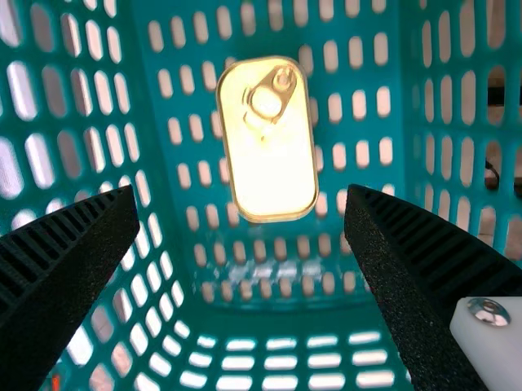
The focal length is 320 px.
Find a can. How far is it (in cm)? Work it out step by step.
Pixel: (270, 163)
Opposite edges: (257, 59), (277, 222)
Span in the image = √((277 − 257)² + (222 − 59)²) = 164 px
True span ≈ 10.4 cm
Distance from the camera = focal length × true span ÷ span in the image = 320 × 10.4 ÷ 164 = 20.3 cm
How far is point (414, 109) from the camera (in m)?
0.224
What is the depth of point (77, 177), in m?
0.182
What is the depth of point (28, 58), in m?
0.157
